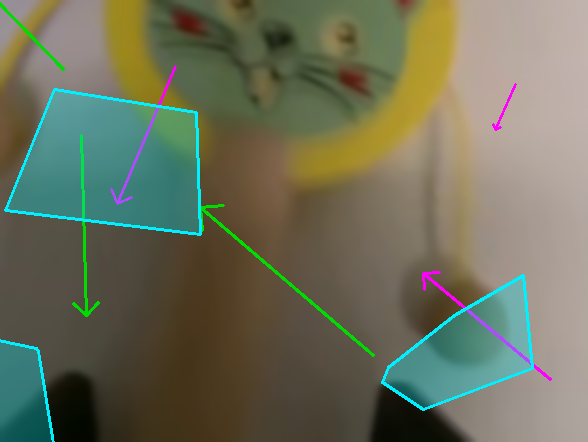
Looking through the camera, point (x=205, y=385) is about 10cm away.
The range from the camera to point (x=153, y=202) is 10cm.
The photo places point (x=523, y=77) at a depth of 11cm.
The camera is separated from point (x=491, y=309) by 11cm.
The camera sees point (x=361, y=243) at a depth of 11cm.
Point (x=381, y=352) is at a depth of 11cm.
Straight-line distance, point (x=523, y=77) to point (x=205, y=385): 7cm.
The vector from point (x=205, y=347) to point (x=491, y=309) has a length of 4cm.
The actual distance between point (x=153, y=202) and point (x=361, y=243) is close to 3cm.
